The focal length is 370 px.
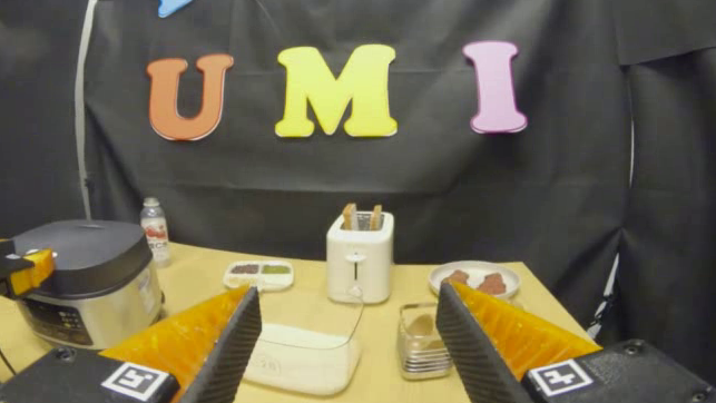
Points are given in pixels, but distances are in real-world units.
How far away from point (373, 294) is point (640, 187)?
2.865ft

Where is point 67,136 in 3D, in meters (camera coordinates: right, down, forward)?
(-0.974, -0.205, 0.893)

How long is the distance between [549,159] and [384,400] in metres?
0.861

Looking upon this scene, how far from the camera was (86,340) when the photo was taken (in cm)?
39.4

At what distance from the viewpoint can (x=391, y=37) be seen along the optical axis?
3.172 feet

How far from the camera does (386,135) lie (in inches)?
39.38

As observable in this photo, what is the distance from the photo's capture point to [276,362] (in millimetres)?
483

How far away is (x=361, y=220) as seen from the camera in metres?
0.794

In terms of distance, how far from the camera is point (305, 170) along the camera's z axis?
1027 millimetres

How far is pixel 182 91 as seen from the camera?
963 millimetres

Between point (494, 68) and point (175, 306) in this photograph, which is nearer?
point (175, 306)

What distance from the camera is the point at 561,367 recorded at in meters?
0.077

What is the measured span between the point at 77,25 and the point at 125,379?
1390mm

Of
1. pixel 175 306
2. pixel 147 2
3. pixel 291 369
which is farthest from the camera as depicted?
pixel 147 2

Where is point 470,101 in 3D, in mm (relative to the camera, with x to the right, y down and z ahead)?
(326, -313, 951)

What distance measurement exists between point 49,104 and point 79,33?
0.301 meters

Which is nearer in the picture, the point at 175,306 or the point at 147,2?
the point at 175,306

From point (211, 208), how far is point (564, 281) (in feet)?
3.770

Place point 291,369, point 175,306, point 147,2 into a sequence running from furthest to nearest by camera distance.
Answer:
point 147,2 > point 175,306 > point 291,369

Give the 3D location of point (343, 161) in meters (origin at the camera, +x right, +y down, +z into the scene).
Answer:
(-0.041, -0.127, 1.017)

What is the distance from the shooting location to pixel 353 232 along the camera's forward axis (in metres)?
0.696

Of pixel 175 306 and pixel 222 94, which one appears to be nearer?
pixel 175 306

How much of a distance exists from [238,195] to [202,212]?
0.138m
